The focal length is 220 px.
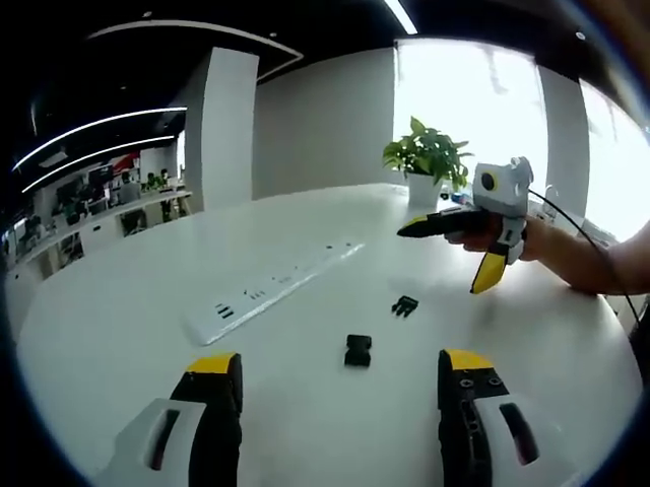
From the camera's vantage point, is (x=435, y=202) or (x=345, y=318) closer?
(x=345, y=318)

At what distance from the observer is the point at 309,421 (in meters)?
0.105

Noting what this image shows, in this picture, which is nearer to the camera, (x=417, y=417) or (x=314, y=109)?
(x=417, y=417)

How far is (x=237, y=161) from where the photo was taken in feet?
7.127

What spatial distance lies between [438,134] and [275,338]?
952mm

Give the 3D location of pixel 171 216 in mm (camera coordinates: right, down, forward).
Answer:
(-3242, -764, 3310)

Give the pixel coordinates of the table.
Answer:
(122,304)

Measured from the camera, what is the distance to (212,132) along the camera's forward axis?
1.776m

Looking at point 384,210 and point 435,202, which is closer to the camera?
point 384,210

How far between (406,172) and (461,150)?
0.305 m

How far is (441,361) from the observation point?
8.7cm

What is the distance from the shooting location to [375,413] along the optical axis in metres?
0.110

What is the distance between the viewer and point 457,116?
1.616m

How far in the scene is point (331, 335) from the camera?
0.180 metres

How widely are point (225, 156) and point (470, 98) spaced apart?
2749 millimetres

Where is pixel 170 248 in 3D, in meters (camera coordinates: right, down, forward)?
(-0.342, -0.015, 0.351)

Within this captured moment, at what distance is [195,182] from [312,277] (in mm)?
2490

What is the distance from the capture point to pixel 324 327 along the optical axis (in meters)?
0.190
